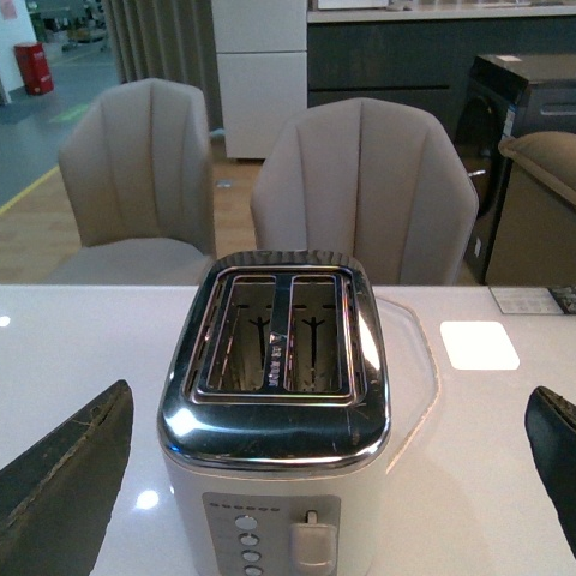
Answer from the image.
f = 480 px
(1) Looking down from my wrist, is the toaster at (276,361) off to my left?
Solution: yep
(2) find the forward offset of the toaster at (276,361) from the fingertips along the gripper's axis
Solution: Approximately 7.7in.
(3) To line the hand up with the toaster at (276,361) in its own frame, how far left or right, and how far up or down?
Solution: 0.7in to the left and 5.7in down.
